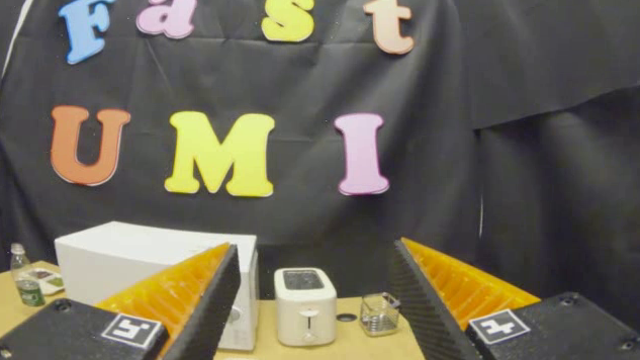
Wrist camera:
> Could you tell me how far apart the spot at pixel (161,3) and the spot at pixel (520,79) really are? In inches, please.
52.0 in.
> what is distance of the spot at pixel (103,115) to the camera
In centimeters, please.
90.4 cm.
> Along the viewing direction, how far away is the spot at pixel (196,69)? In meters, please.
0.996 m.
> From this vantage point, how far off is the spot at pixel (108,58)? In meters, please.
0.902 m.
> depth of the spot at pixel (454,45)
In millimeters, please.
1091 mm.
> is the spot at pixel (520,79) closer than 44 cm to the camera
Nope.
